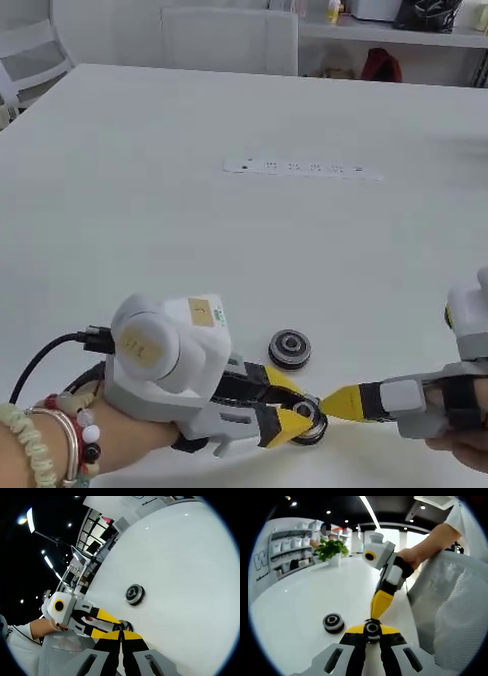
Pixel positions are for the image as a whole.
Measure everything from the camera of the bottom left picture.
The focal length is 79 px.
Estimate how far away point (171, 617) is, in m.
0.092
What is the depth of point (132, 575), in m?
0.217
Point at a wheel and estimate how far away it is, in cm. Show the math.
Pixel: (134, 594)
Opposite edges: (129, 604), (139, 585)
Apparent span = √((139 − 129)² + (604 − 585)²) = 21 px
Actual span ≈ 4.1 cm
Depth = focal length × actual span / apparent span = 79 × 4.1 / 21 = 15.4 cm
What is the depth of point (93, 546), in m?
2.332
